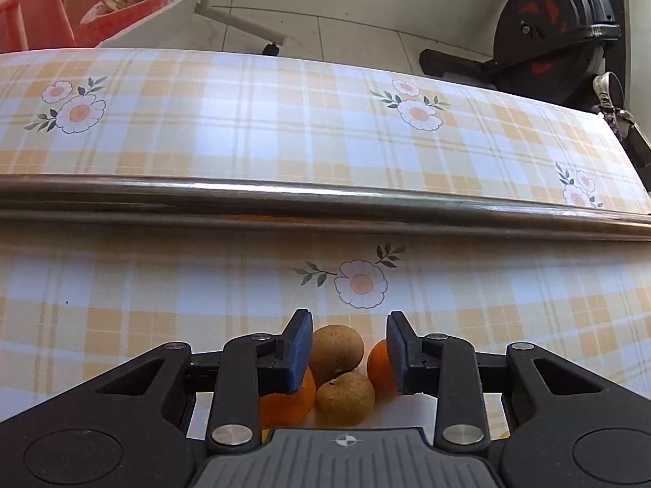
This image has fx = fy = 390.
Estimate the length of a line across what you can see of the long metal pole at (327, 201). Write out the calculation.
True size ~ 2.5 cm
Edge pixels: (327, 230), (328, 185)
Size in pixels = sqrt((328 - 327)**2 + (230 - 185)**2) = 45 px
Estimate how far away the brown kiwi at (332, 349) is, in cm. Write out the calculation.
True size ~ 2.4 cm
Edge pixels: (322, 327), (344, 373)
Size in pixels = sqrt((344 - 322)**2 + (373 - 327)**2) = 51 px
Depth = focal length * true size / size in pixels = 390 * 2.4 / 51 = 18.4 cm
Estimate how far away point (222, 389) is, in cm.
7.6
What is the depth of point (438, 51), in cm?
121.5
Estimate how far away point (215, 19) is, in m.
1.001
